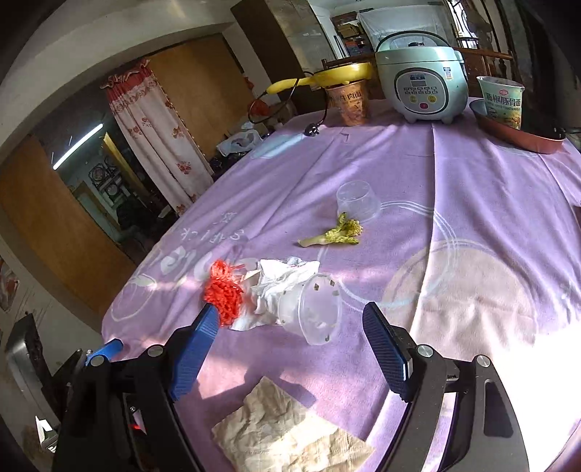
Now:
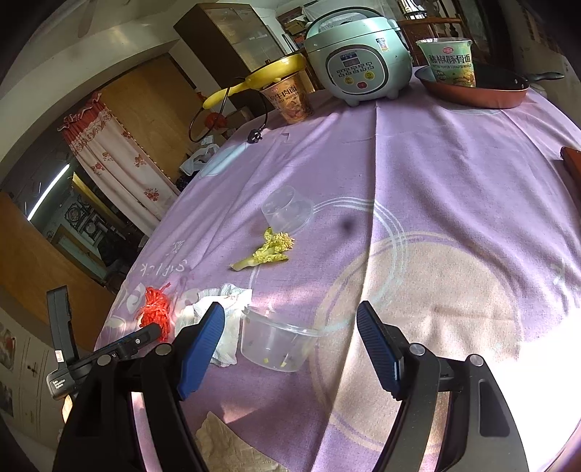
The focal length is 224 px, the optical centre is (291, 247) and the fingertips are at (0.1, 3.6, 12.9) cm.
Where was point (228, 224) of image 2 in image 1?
[292, 204]
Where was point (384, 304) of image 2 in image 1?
[441, 290]
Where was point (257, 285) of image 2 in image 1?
[326, 262]
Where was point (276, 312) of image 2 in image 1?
[345, 287]
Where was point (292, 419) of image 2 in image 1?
[358, 383]
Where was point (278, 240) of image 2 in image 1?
[352, 225]
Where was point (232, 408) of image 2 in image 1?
[293, 371]
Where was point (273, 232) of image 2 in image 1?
[347, 217]
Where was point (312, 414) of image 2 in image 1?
[377, 377]
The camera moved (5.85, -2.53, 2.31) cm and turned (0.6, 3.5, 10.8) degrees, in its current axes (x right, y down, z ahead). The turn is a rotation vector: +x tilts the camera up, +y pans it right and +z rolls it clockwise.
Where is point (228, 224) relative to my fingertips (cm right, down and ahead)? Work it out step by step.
Same point in image 1: (292, 204)
Lens distortion: small
Without the rotation = (292, 204) rotated by (-0.6, -3.5, -10.8) degrees = (271, 208)
Shift in x = 271 - 228 = 43 px
Pixels from centre = 271 - 291 = -20 px
Depth = (focal length * move right - pixels from centre * move ahead) / shift = (224 * 5.85 - (-20) * 2.31) / 43 = (1310.4 - (-46.2)) / 43 = 1356.6 / 43 = 31.5 cm
Right of the camera: about -9.2 cm
Down from the camera: about -3.3 cm
Offset = (right, down, depth) - fingertips = (-9.2, -3.3, 31.5) - (0.1, 3.6, 12.9) = (-9.3, -6.9, 18.6) cm
Between the fingers? no
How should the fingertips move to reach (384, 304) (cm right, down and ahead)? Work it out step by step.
Same point in image 1: (441, 290)
Lens distortion: too large to triangulate
Estimated depth: about 14.3 cm
Right of the camera: about 6.4 cm
Down from the camera: about 4.0 cm
Offset = (right, down, depth) - fingertips = (6.4, 4.0, 14.3) - (0.1, 3.6, 12.9) = (6.3, 0.4, 1.4) cm
Between the fingers? no
